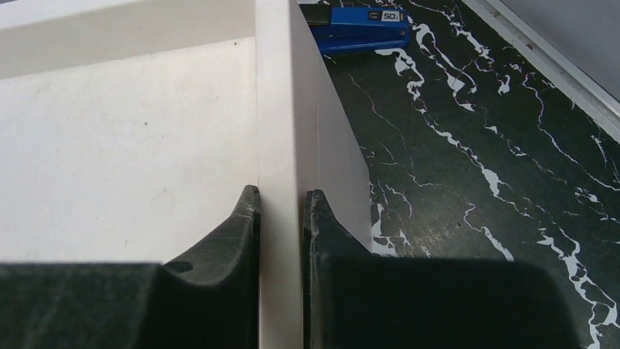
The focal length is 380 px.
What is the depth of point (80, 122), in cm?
20.4
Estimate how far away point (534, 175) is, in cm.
36.1
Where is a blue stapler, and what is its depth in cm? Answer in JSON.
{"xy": [350, 29], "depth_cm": 42.2}
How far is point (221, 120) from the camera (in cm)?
18.5
